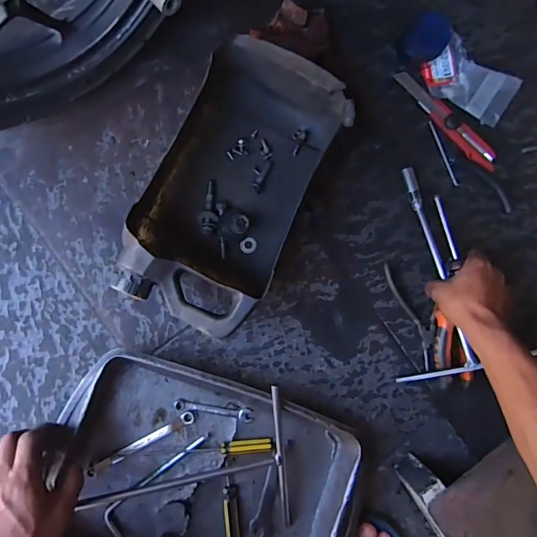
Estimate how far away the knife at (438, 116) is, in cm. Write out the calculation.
Edge pixels: (396, 73), (495, 168)
True size across the view ≈ 19.9 cm
Size in pixels = √((495 - 396)² + (168 - 73)²) = 137 px
Focal length ≈ 420 px
Depth = focal length × true size / size in pixels = 420 × 19.9 / 137 = 61.0 cm
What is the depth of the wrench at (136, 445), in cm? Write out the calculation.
Edge pixels: (86, 471), (194, 415)
True size across the view ≈ 15.3 cm
Size in pixels = √((194 - 86)² + (471 - 415)²) = 122 px
Depth = focal length × true size / size in pixels = 420 × 15.3 / 122 = 52.7 cm
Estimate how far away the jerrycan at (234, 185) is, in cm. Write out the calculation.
Edge pixels: (301, 56), (170, 313)
True size across the view ≈ 35.7 cm
Size in pixels = √((301 - 170)² + (313 - 56)²) = 288 px
Depth = focal length × true size / size in pixels = 420 × 35.7 / 288 = 52.1 cm
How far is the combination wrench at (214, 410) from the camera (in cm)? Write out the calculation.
Edge pixels: (173, 405), (253, 416)
True size across the view ≈ 10.5 cm
Size in pixels = √((253 - 173)² + (416 - 405)²) = 81 px
Depth = focal length × true size / size in pixels = 420 × 10.5 / 81 = 54.4 cm
